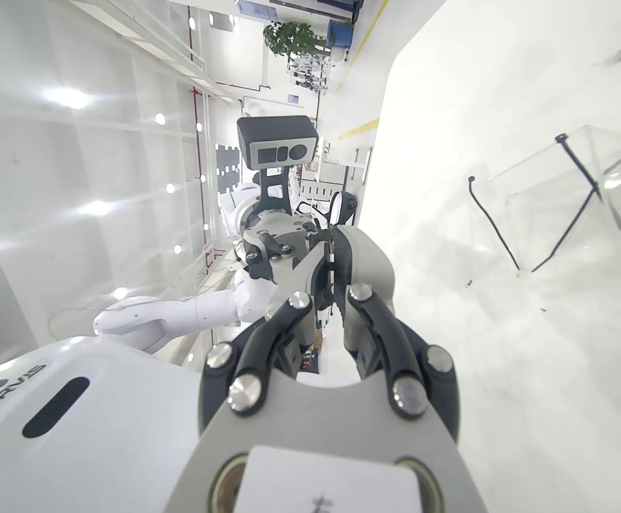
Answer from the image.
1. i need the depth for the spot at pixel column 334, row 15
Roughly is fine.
13 ft
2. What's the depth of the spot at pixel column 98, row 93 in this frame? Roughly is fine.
13 ft
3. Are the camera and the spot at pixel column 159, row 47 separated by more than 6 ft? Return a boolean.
true
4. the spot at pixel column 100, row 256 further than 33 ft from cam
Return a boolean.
false
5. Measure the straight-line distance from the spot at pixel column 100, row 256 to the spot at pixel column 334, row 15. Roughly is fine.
20 ft
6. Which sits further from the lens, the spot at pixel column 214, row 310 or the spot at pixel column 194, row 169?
the spot at pixel column 194, row 169
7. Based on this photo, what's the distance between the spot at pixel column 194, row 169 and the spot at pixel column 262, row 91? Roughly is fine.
10 ft
